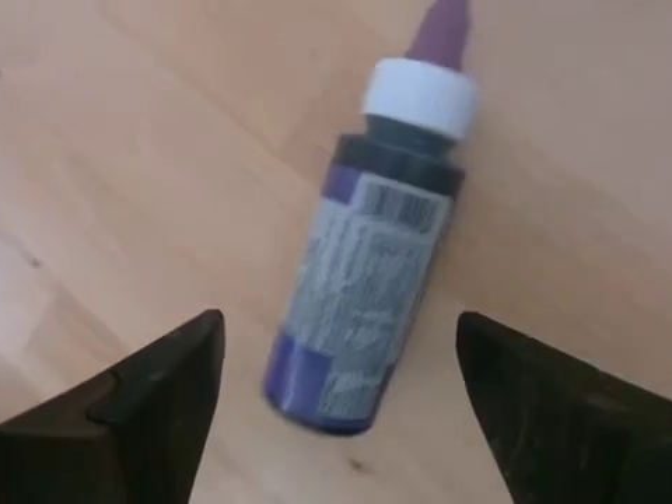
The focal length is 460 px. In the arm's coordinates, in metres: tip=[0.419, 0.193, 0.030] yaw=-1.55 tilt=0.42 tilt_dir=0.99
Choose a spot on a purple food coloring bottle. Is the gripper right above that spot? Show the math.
Purple food coloring bottle: at (367, 293)
Spot straight below the gripper: (350, 328)
Error right in the picture ≈ 0.004 m
Error up in the picture ≈ 0.009 m
Picture right, in the arm's axes = (cos(yaw), sin(yaw)) = (cos(-1.55), sin(-1.55)) = (0.021, -1.000)
Picture up, in the arm's axes = (-sin(yaw), cos(yaw)) = (1.000, 0.021)
Move = error right × picture right + error up × picture up = 0.004 × (0.021, -1.000) + 0.009 × (1.000, 0.021) = (0.009, -0.004) m
Goal = tip + move = (0.419, 0.193) + (0.009, -0.004) = (0.428, 0.189) m
Length of the move = √(0.009² + (-0.004)²) = 0.010 m
Lined up (within 0.02 m)? 0.010 < 0.02, so yes
